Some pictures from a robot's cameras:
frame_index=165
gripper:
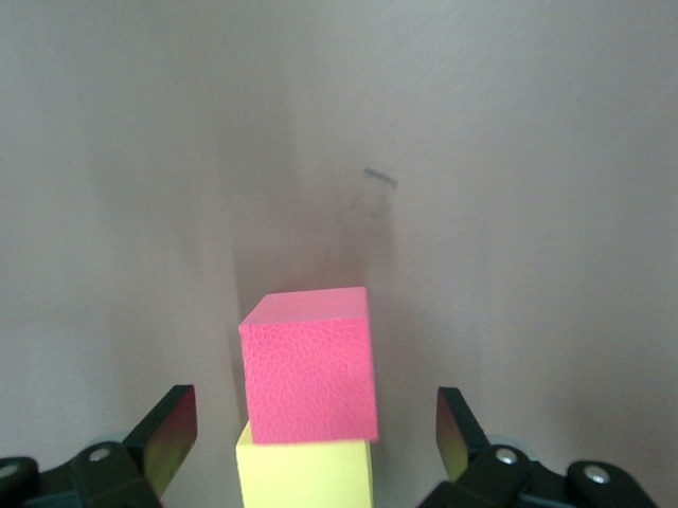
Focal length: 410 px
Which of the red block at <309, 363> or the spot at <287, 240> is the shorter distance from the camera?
The red block at <309, 363>
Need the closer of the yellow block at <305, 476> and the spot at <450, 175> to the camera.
The yellow block at <305, 476>
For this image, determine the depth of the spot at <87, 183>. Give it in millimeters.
235 millimeters
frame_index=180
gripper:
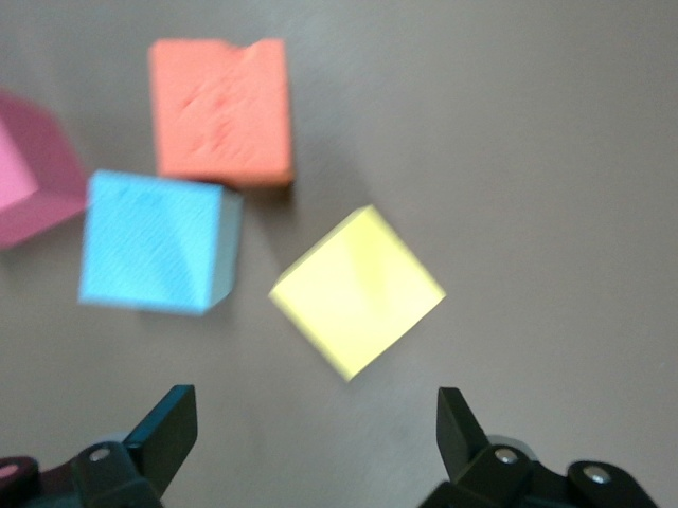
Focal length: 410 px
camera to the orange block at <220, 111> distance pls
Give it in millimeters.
195 millimeters
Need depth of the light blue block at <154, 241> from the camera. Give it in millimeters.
194 millimeters
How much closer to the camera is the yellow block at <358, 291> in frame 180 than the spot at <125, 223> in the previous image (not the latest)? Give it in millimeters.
36 millimeters
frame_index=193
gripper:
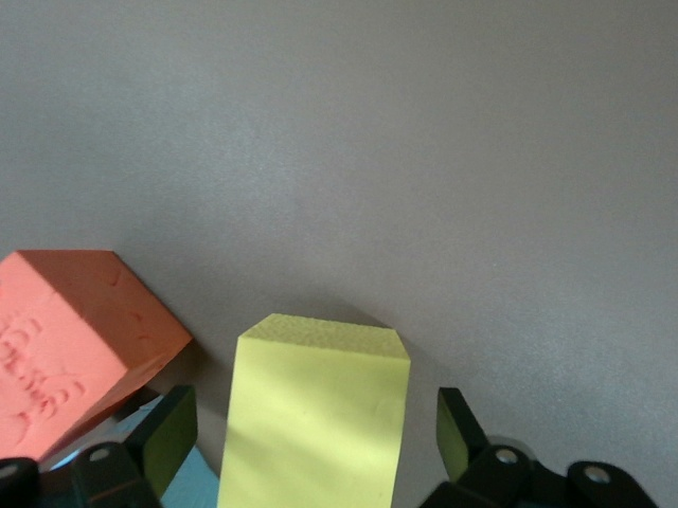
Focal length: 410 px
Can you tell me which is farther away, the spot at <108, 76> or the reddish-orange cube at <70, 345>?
The spot at <108, 76>
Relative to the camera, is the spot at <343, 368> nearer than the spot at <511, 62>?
Yes
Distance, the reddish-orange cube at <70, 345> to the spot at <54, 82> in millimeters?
144 millimeters
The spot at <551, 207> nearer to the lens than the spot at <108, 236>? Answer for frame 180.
No
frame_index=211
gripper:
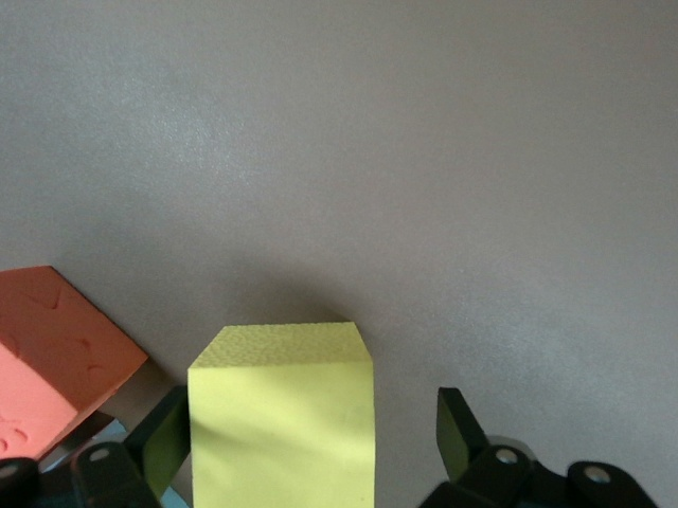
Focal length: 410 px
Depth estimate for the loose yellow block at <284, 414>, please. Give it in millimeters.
131 millimeters
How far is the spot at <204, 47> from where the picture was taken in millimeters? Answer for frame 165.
221 millimeters
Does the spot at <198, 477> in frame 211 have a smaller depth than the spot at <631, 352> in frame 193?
Yes
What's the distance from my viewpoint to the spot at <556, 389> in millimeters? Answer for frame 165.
242 millimeters
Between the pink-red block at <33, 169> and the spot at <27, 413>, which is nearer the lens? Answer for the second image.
The pink-red block at <33, 169>
